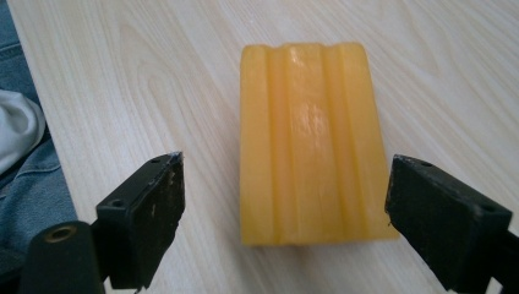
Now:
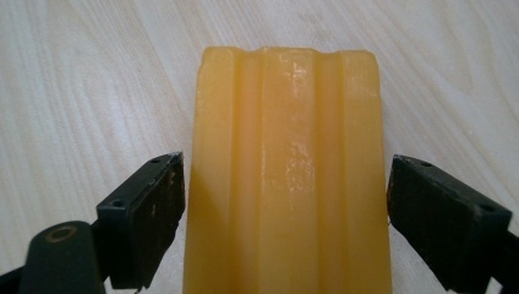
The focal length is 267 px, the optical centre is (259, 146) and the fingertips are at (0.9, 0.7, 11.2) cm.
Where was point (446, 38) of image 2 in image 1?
[414, 39]
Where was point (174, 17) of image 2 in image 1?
[212, 35]
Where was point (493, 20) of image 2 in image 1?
[447, 25]
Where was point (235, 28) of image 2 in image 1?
[258, 40]
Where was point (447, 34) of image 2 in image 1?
[415, 36]
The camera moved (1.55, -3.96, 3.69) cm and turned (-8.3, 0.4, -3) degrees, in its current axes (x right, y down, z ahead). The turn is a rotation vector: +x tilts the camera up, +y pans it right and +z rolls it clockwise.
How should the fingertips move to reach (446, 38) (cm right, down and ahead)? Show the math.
In image 1: (414, 39)
Lens distortion: small
Corrected for the turn = (414, 39) rotated by (8.3, -0.4, 3) degrees = (429, 1)
Parallax in y = 1 - 38 = -37 px
Pixels from centre = 1 - 146 = -145 px
Depth = (focal length × move down - pixels from centre × move ahead) / parallax = (267 × (-3.96) - (-145) × 3.69) / (-37) = (-1057.32 - (-535.05)) / (-37) = -522.27 / (-37) = 14.1 cm
Right of the camera ≈ 10.0 cm
Down from the camera ≈ -5.8 cm
Offset = (right, down, depth) - fingertips = (10.0, -5.8, 14.1) - (0.9, 0.7, 11.2) = (9.1, -6.5, 2.9) cm
Is that point where the fingertips would close? no
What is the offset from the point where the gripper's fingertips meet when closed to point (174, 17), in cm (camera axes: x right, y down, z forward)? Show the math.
In image 1: (212, 35)
Lens distortion: small
Corrected for the turn = (212, 35) rotated by (8.3, -0.4, 3) degrees = (214, -16)
Parallax in x = 214 - 174 = 40 px
Pixels from centre = 214 - 259 = -45 px
Depth = (focal length × move right - pixels from centre × move ahead) / parallax = (267 × 1.55 - (-45) × 3.69) / 40 = (413.85 - (-166.05)) / 40 = 579.9 / 40 = 14.5 cm
Right of the camera = (x - centre x) × depth / focal length = (174 - 259) × 14.5 / 267 = -4.6 cm
Down from the camera = (y - centre y) × depth / focal length = (17 - 146) × 14.5 / 267 = -7.0 cm
Offset = (right, down, depth) - fingertips = (-4.6, -7.0, 14.5) - (0.9, 0.7, 11.2) = (-5.5, -7.7, 3.3) cm
Is that point where the fingertips would close? no
